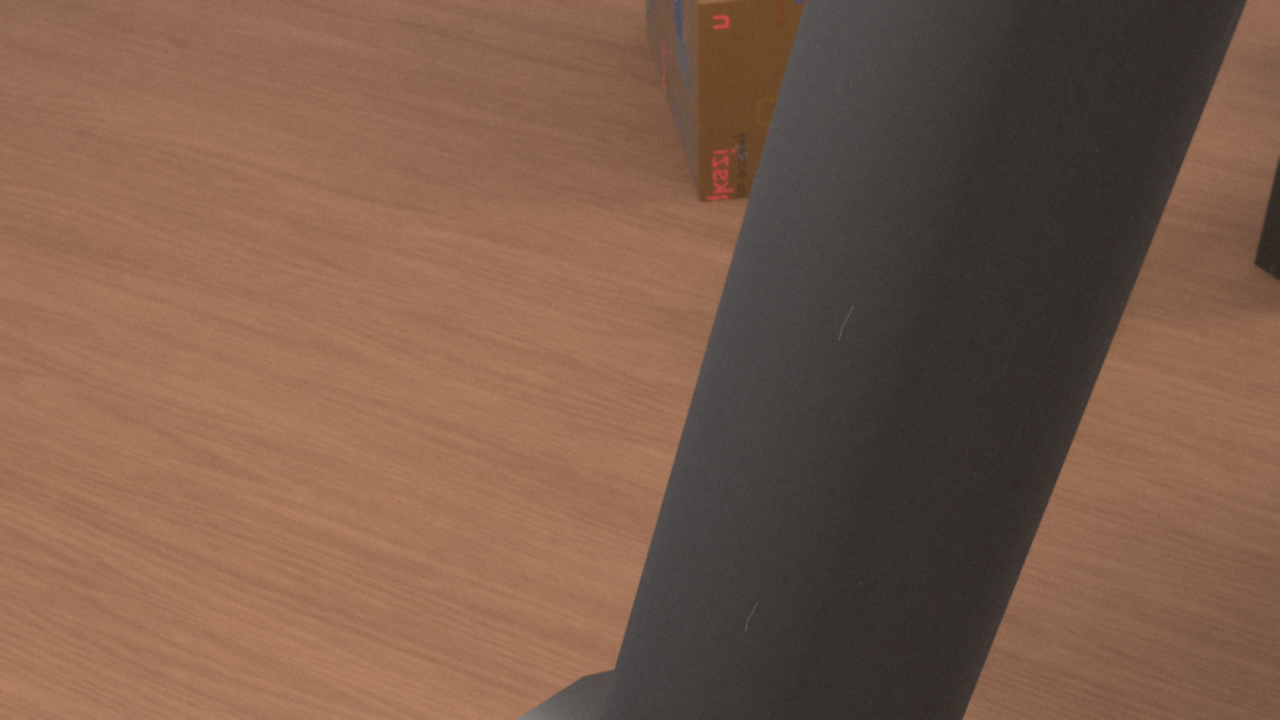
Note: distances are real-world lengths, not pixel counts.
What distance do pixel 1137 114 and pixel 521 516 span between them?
0.418m

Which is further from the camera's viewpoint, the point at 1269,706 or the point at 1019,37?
the point at 1269,706

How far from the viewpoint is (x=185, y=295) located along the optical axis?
2.422 ft

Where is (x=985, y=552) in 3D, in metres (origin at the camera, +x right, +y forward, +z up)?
(0.052, 0.266, -0.029)

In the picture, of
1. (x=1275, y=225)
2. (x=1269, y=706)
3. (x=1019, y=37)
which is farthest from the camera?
(x=1275, y=225)

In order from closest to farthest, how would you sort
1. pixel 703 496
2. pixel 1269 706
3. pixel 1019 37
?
pixel 1019 37 < pixel 703 496 < pixel 1269 706

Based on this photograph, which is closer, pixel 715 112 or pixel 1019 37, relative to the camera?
pixel 1019 37

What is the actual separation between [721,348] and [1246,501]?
410 millimetres

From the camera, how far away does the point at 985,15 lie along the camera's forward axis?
0.227 meters

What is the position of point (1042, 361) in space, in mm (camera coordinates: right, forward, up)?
(57, 250, 0)

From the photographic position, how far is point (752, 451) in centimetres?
26.4

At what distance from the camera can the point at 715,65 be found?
740 millimetres

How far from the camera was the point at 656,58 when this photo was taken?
87.6 centimetres

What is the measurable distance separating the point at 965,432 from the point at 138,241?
23.09 inches

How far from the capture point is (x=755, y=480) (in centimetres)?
26.4

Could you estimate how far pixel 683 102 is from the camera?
79.7 centimetres

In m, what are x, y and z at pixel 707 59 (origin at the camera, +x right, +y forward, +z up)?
(0.028, 0.738, 0.126)

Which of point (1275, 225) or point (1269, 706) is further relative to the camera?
point (1275, 225)

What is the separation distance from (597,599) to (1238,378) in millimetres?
268

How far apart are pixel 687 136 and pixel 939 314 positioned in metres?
0.561

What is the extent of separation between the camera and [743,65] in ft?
2.436

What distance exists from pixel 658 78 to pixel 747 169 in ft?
0.383

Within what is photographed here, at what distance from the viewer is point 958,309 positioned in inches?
9.58
